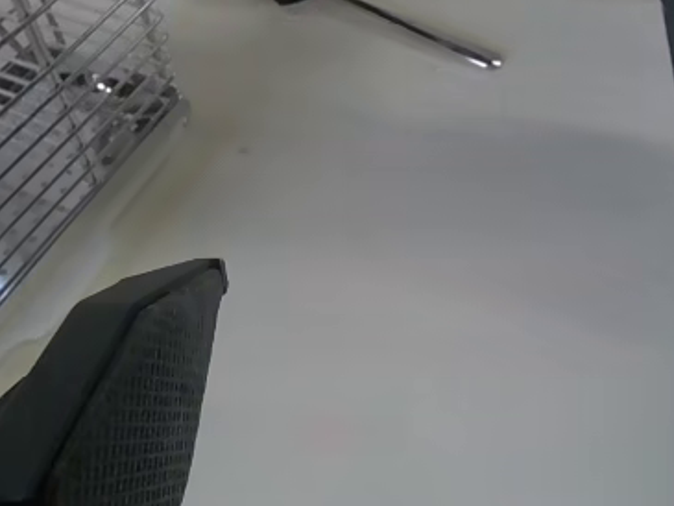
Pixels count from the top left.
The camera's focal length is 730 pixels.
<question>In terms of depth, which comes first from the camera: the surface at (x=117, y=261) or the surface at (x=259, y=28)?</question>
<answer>surface at (x=117, y=261)</answer>
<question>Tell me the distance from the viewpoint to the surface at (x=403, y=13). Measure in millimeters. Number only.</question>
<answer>394</answer>
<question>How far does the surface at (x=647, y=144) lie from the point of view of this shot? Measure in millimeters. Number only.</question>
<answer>339</answer>
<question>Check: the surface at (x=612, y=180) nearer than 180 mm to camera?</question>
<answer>no</answer>
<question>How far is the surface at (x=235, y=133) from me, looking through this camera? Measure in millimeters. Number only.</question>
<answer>346</answer>
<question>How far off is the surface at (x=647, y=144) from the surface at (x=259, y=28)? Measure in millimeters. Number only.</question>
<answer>206</answer>
